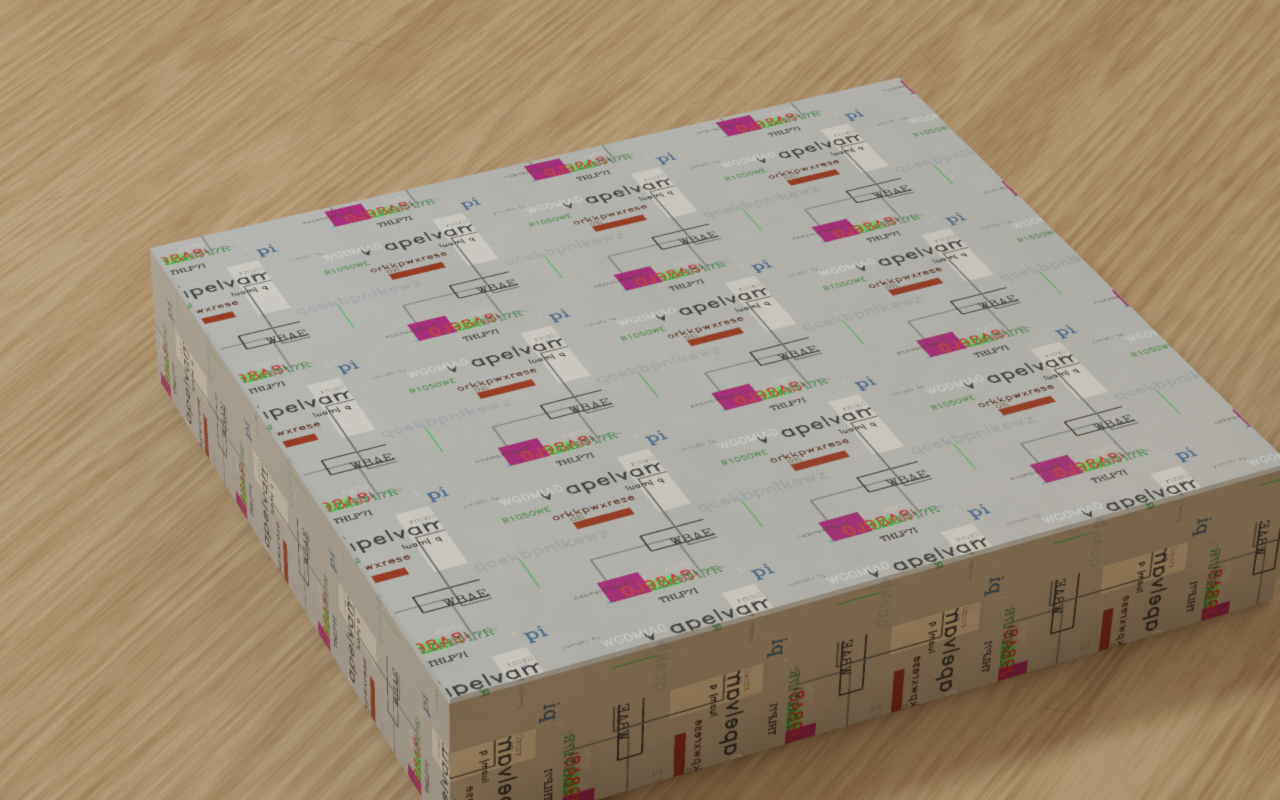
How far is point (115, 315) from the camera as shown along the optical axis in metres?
1.026

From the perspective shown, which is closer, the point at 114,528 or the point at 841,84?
the point at 114,528

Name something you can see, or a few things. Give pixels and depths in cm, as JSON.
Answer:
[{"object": "box", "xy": [703, 444], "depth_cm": 91.2}]

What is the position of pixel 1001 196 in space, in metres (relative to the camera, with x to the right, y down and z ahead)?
(0.096, -0.054, 1.006)

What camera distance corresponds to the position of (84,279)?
1.040 meters

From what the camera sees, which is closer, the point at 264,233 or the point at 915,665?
the point at 915,665

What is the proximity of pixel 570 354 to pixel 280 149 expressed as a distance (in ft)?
0.618

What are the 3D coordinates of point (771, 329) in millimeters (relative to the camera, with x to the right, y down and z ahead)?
(33, -18, 952)

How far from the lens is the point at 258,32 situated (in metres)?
1.152

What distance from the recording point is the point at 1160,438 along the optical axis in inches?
36.14

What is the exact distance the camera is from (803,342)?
948 millimetres

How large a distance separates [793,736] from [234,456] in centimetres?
16.4

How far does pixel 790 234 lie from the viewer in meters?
0.988

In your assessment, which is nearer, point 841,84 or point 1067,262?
point 1067,262

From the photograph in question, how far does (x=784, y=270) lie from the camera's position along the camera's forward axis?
97.4cm

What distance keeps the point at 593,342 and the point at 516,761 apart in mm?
135

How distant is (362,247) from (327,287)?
0.020m

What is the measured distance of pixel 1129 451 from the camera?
2.997ft
